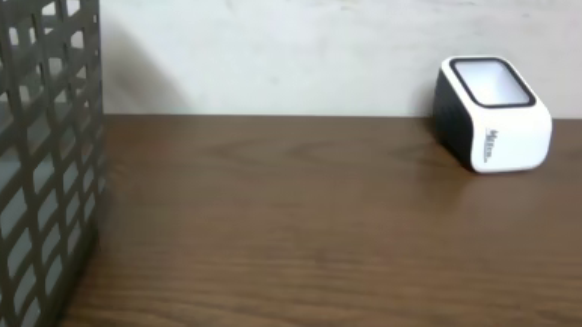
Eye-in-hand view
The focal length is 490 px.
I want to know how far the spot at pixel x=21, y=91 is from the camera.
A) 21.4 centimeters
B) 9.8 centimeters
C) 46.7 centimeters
A) 21.4 centimeters

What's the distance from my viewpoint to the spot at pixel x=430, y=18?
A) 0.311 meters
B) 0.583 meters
B) 0.583 meters

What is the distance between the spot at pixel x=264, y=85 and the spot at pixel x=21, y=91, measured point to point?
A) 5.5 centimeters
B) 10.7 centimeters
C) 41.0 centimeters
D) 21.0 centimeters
C) 41.0 centimeters

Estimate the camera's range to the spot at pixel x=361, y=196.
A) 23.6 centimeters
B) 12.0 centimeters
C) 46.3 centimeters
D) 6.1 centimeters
C) 46.3 centimeters

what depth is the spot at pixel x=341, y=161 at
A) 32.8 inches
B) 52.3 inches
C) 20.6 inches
C) 20.6 inches

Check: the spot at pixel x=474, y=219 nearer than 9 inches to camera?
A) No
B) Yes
A) No

